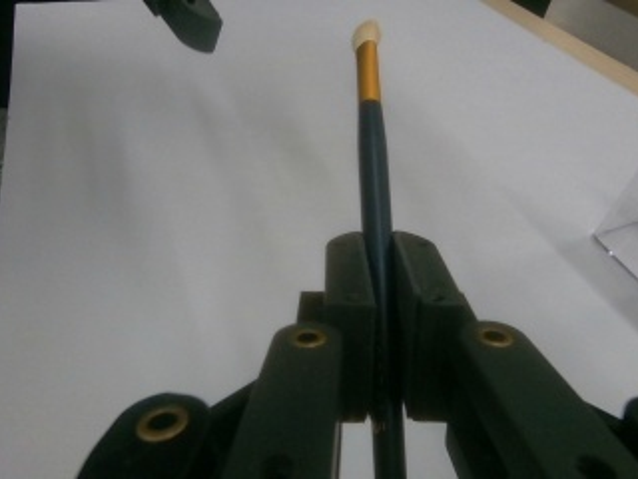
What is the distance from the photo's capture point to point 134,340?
194 mm

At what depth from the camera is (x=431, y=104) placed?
1.126 feet

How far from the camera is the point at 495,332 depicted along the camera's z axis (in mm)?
69

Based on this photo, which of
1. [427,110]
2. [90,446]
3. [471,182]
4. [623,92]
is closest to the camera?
[90,446]

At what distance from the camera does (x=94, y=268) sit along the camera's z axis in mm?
220

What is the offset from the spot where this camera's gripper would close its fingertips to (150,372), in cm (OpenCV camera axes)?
(-8.4, 4.7, 7.2)

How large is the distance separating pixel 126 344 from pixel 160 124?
170 millimetres

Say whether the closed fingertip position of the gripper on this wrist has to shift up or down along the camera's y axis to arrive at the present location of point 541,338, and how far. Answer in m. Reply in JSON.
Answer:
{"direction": "down", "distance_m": 0.039}

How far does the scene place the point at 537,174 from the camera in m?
0.29

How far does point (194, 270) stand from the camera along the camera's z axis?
221mm

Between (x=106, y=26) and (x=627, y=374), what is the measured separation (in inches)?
18.58

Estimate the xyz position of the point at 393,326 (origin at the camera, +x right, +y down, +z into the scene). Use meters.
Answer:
(0.015, 0.018, 0.087)

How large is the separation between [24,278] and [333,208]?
0.529 ft

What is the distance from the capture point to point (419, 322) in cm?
7.5

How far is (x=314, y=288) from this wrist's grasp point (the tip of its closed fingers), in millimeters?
108

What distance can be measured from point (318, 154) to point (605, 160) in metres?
0.21

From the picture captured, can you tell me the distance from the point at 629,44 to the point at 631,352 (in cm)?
215.1

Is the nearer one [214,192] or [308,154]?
[214,192]

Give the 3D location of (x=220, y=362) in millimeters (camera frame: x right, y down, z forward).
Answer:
(-42, 53, 189)

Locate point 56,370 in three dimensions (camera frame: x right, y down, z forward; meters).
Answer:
(-0.109, 0.054, 0.183)

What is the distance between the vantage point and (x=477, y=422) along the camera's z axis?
2.51 inches

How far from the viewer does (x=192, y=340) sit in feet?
0.64

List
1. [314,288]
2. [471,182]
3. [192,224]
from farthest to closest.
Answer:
[471,182], [192,224], [314,288]

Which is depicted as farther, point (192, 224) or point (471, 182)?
point (471, 182)

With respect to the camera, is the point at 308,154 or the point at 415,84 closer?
the point at 308,154

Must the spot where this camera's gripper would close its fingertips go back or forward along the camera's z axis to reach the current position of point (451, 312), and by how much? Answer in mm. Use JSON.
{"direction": "back", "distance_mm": 38}

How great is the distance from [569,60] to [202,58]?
0.35 m
